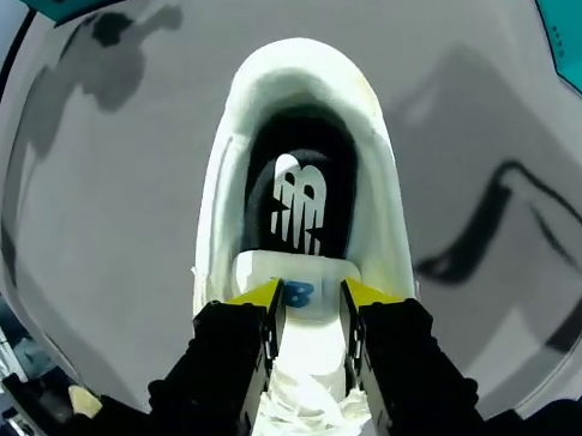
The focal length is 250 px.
Measured from the camera, the black insole at column 297, row 194 is 14.3 cm away.
Between pixel column 141, row 162 and pixel column 493, row 209, the one that lies farther from the camera is pixel column 141, row 162.
The distance from the camera to pixel column 162, row 107 comes out to 18.6 cm.
From where the picture was taken, pixel column 367, row 4 is about 15.5 cm away.
